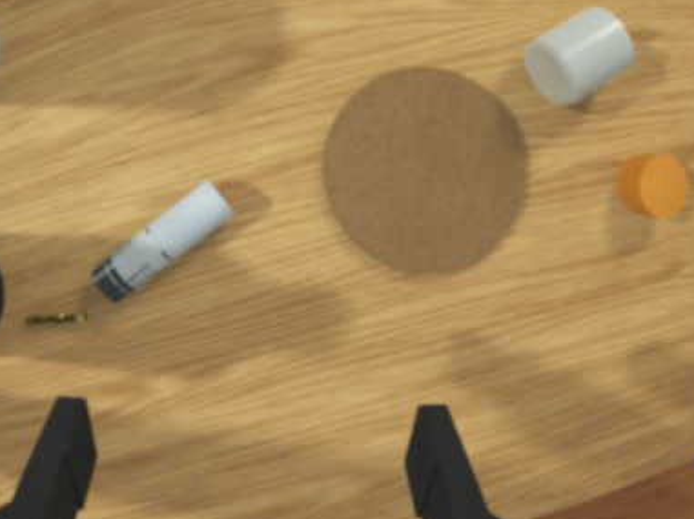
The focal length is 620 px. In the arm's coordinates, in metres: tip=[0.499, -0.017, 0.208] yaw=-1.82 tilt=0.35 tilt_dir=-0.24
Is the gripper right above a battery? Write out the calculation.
Battery: pixel (163, 241)
Going straight down, the gripper lands at: (254, 326)
Error right in the picture ~ -0.039 m
Error up in the picture ~ 0.040 m
Picture right, in the arm's axes = (cos(yaw), sin(yaw)) = (cos(-1.82), sin(-1.82)) = (-0.247, -0.969)
Picture up, in the arm's axes = (-sin(yaw), cos(yaw)) = (0.969, -0.247)
Move = error right * picture right + error up * picture up = -0.039 * (-0.247, -0.969) + 0.040 * (0.969, -0.247) = (0.048, 0.028) m
Goal = tip + move = (0.499, -0.017) + (0.048, 0.028) = (0.547, 0.011) m
Length of the move = sqrt(0.048**2 + 0.028**2) = 0.056 m
Lined up (within 0.02 m)? 0.056 >= 0.02, so no
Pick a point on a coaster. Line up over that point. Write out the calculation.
Coaster: pixel (425, 170)
Going straight down, the gripper lands at: (254, 326)
Error right in the picture ~ 0.072 m
Error up in the picture ~ 0.073 m
Picture right, in the arm's axes = (cos(yaw), sin(yaw)) = (cos(-1.82), sin(-1.82)) = (-0.247, -0.969)
Picture up, in the arm's axes = (-sin(yaw), cos(yaw)) = (0.969, -0.247)
Move = error right * picture right + error up * picture up = 0.072 * (-0.247, -0.969) + 0.073 * (0.969, -0.247) = (0.053, -0.088) m
Goal = tip + move = (0.499, -0.017) + (0.053, -0.088) = (0.552, -0.105) m
Length of the move = sqrt(0.053**2 + (-0.088)**2) = 0.103 m
Lined up already (within 0.02 m)? 0.103 >= 0.02, so no
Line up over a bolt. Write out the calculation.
Bolt: pixel (48, 319)
Going straight down, the gripper lands at: (254, 326)
Error right in the picture ~ -0.094 m
Error up in the picture ~ 0.002 m
Picture right, in the arm's axes = (cos(yaw), sin(yaw)) = (cos(-1.82), sin(-1.82)) = (-0.247, -0.969)
Picture up, in the arm's axes = (-sin(yaw), cos(yaw)) = (0.969, -0.247)
Move = error right * picture right + error up * picture up = -0.094 * (-0.247, -0.969) + 0.002 * (0.969, -0.247) = (0.025, 0.091) m
Goal = tip + move = (0.499, -0.017) + (0.025, 0.091) = (0.524, 0.074) m
Length of the move = sqrt(0.025**2 + 0.091**2) = 0.094 m
Lined up already (within 0.02 m)? 0.094 >= 0.02, so no
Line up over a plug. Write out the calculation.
Plug: pixel (580, 55)
Going straight down, the gripper lands at: (254, 326)
Error right in the picture ~ 0.130 m
Error up in the picture ~ 0.127 m
Picture right, in the arm's axes = (cos(yaw), sin(yaw)) = (cos(-1.82), sin(-1.82)) = (-0.247, -0.969)
Picture up, in the arm's axes = (-sin(yaw), cos(yaw)) = (0.969, -0.247)
Move = error right * picture right + error up * picture up = 0.130 * (-0.247, -0.969) + 0.127 * (0.969, -0.247) = (0.091, -0.157) m
Goal = tip + move = (0.499, -0.017) + (0.091, -0.157) = (0.590, -0.174) m
Length of the move = sqrt(0.091**2 + (-0.157)**2) = 0.181 m
Lined up already (within 0.02 m)? 0.181 >= 0.02, so no
